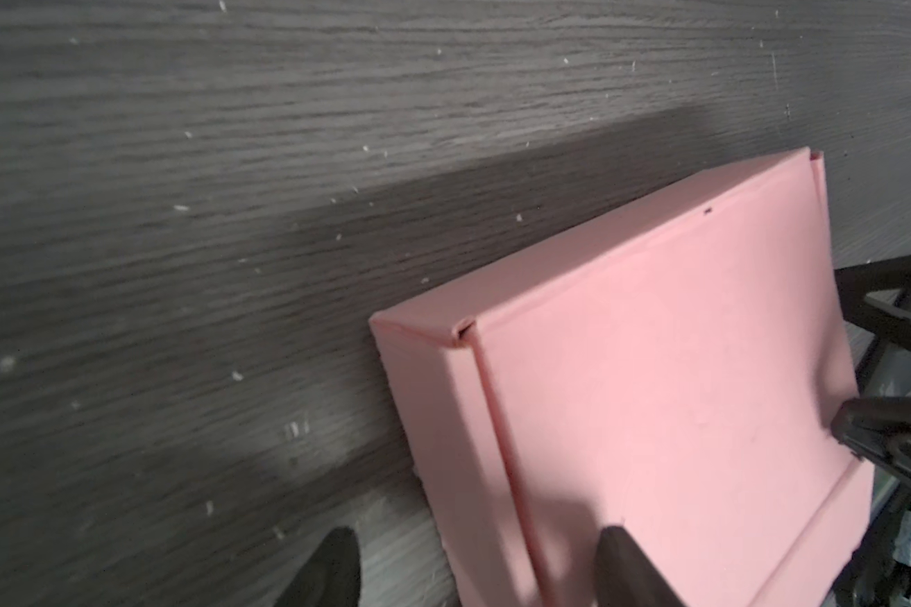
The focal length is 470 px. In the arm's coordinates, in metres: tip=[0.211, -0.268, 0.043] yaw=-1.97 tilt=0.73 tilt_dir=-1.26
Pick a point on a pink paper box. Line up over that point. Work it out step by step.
Pink paper box: pixel (624, 377)
Spot straight below the gripper: (466, 557)
Offset right in the image ≈ 0.034 m
Offset up in the image ≈ 0.033 m
Image right, in the arm's axes = (cos(yaw), sin(yaw)) = (cos(-1.97), sin(-1.97)) = (-0.389, -0.921)
Image up, in the arm's axes = (-sin(yaw), cos(yaw)) = (0.921, -0.389)
Move = offset right × image right + offset up × image up = 0.034 × (-0.389, -0.921) + 0.033 × (0.921, -0.389) = (0.017, -0.044) m
New position = tip + move = (0.211, -0.268) + (0.017, -0.044) = (0.228, -0.312) m
Distance to move = √(0.017² + (-0.044)²) = 0.047 m
Lined up before the move (within 0.02 m)? 0.047 ≥ 0.02, so no
